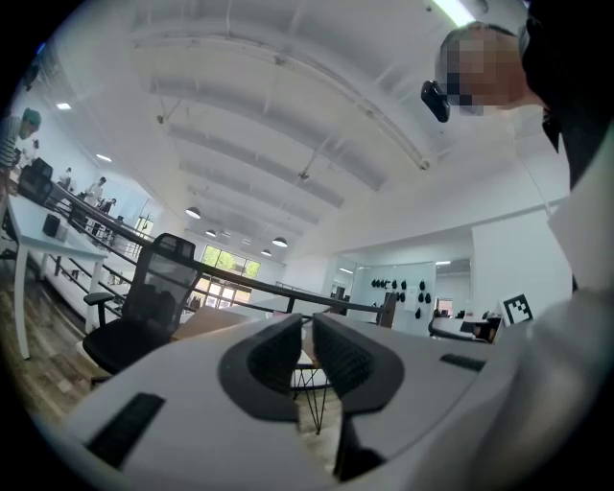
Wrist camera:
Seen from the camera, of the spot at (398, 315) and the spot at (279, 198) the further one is the spot at (279, 198).
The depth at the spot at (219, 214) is 5.97m.
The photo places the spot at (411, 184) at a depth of 2.24m.
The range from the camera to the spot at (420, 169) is 2.03m.
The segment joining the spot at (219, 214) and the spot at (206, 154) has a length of 3.16m.
